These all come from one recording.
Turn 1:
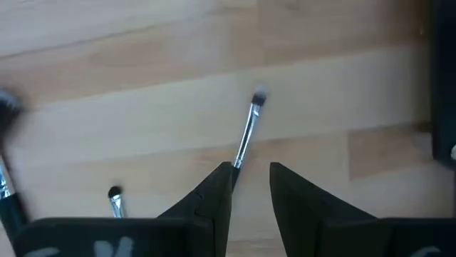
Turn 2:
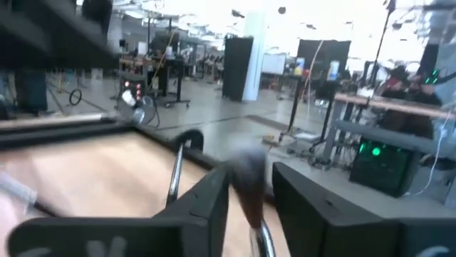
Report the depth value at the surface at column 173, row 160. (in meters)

0.396

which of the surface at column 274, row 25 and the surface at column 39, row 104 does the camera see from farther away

surface at column 274, row 25

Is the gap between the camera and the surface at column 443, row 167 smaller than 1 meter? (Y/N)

N

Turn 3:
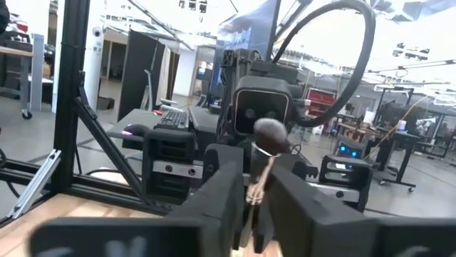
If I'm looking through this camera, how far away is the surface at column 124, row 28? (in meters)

4.408

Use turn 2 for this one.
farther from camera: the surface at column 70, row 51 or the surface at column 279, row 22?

surface at column 279, row 22

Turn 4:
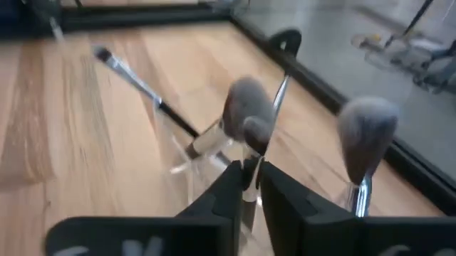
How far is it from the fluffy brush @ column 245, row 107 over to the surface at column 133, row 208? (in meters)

0.140

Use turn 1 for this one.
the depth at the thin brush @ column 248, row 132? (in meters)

0.147

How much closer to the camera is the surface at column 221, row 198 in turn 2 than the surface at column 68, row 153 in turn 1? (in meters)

0.094

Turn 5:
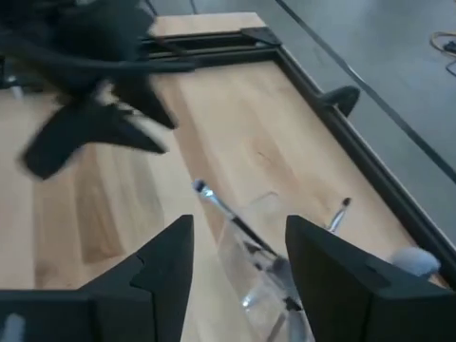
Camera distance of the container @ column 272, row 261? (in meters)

0.229

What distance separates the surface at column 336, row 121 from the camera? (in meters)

0.457

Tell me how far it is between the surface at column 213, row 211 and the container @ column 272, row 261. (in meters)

0.126

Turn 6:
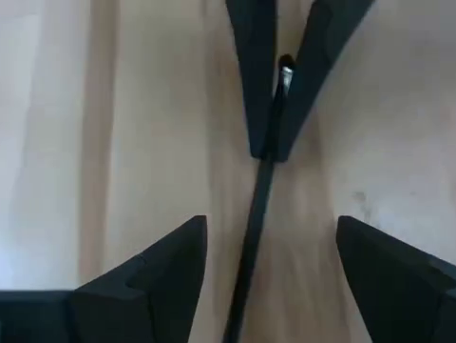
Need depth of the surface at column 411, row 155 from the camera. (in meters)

0.108

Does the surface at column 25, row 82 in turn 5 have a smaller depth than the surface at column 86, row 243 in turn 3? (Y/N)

N

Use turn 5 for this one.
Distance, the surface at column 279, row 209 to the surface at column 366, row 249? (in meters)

0.104

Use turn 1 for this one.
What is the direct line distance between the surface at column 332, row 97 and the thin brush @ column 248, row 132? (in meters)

0.055

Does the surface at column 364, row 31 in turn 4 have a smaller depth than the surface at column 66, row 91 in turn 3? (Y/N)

N

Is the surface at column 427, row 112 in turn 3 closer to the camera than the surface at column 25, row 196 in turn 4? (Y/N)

N

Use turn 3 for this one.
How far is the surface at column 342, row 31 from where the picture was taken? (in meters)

4.313

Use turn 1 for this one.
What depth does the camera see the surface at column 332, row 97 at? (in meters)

0.137

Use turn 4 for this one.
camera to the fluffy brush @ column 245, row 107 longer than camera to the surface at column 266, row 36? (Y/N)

N

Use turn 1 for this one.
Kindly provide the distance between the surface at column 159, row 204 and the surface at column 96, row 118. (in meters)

0.075

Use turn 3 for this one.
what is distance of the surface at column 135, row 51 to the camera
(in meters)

3.195

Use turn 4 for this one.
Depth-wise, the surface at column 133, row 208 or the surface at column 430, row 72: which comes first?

surface at column 133, row 208

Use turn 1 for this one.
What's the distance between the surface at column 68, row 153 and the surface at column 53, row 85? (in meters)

0.048

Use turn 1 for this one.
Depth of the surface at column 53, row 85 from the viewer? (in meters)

0.158

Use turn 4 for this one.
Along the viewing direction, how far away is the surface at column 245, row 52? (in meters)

0.400

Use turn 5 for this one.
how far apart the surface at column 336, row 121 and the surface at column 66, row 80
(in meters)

0.364

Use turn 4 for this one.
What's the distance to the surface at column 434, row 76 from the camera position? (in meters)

2.254

